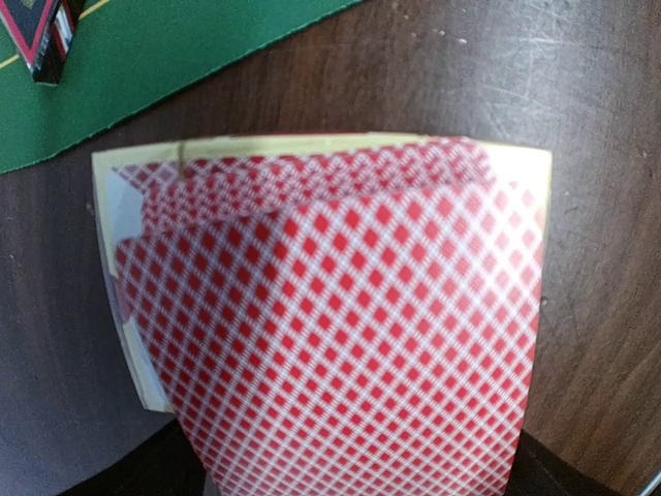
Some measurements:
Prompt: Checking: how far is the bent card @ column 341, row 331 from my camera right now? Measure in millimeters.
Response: Approximately 57mm.

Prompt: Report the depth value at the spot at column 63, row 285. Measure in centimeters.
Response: It's 8.9cm away.

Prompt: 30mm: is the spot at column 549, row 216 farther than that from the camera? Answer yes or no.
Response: Yes.

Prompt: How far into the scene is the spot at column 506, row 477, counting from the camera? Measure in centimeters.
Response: It's 6.7cm away.

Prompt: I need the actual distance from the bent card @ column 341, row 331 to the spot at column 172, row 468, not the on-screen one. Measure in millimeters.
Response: Around 64mm.

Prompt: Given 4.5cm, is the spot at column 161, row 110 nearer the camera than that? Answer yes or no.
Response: No.

